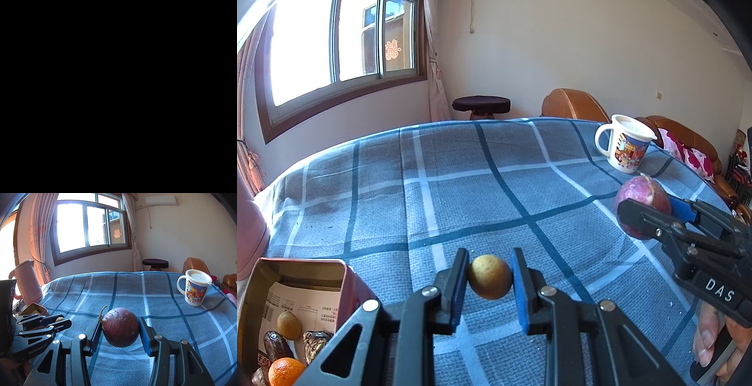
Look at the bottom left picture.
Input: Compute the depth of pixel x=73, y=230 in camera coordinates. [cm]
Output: 100.3
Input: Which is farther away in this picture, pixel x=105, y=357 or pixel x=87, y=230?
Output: pixel x=87, y=230
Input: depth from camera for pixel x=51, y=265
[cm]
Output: 85.8
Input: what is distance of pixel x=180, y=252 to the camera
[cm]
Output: 163.6
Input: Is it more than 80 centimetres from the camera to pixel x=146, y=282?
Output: no
